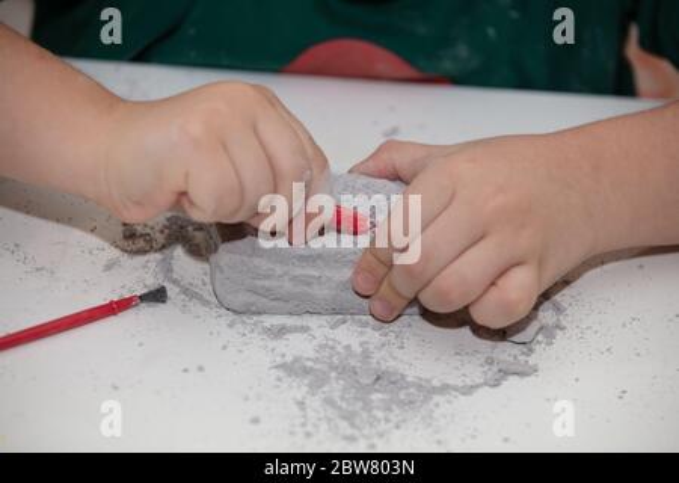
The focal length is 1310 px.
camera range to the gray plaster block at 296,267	51 centimeters
